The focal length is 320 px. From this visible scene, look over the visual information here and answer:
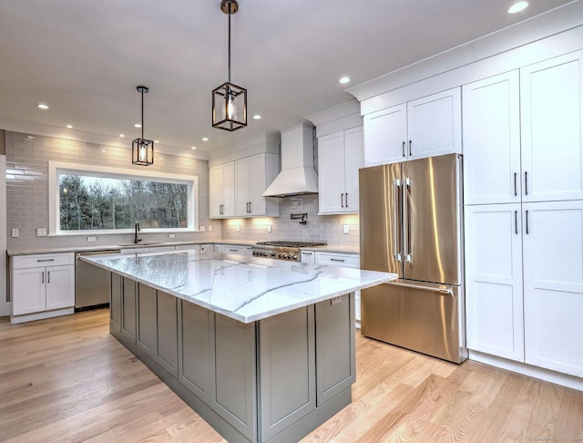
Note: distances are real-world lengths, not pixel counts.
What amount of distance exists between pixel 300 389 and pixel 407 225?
176 centimetres

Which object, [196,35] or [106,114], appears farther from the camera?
[106,114]

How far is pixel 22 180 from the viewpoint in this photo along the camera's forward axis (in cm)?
441

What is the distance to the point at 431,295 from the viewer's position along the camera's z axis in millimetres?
2773

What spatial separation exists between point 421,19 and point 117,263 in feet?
9.82

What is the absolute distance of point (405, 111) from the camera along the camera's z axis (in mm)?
3068

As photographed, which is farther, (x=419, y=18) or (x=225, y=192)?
(x=225, y=192)

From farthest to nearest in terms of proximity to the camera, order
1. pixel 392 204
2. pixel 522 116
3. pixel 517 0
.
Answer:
pixel 392 204 → pixel 522 116 → pixel 517 0

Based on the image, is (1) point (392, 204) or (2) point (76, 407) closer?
(2) point (76, 407)

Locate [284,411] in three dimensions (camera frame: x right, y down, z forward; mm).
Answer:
(-36, 1003, 1691)

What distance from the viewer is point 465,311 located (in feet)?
8.91

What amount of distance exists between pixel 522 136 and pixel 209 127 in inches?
147

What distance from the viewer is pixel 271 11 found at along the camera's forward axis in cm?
211

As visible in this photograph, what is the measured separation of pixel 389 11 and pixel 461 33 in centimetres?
68

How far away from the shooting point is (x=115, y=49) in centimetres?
253

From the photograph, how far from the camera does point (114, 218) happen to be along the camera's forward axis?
535cm

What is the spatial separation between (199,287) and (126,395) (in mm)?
1247

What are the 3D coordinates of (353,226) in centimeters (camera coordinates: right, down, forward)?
(83, 7, 426)

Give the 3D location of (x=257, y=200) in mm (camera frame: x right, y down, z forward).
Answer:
(-567, -340, 5312)

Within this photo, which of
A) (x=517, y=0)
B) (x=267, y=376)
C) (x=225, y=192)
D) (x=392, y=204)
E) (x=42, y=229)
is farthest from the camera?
(x=225, y=192)

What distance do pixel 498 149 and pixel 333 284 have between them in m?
1.87

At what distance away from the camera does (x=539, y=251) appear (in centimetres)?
235

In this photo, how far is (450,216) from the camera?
2.66 meters
